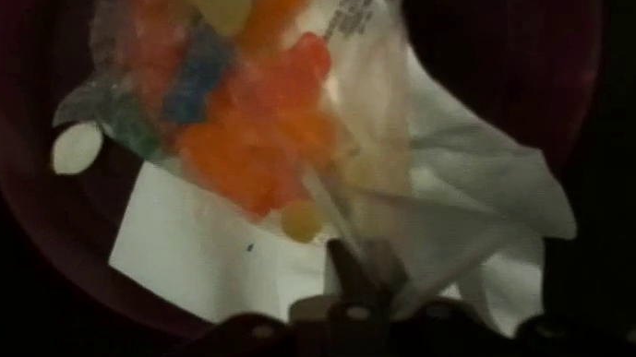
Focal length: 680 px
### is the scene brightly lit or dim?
pretty dim

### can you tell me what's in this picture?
a dim, blurry view of a dark reddish bowl holding a clear plastic bag of colorful candy-like pieces, some white paper and a small pale oval thing, with dark gripper parts at the bottom.

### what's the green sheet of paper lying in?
the paper's white, not green; it's in a dark reddish bowl

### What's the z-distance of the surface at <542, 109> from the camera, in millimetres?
About 234 mm from the camera.

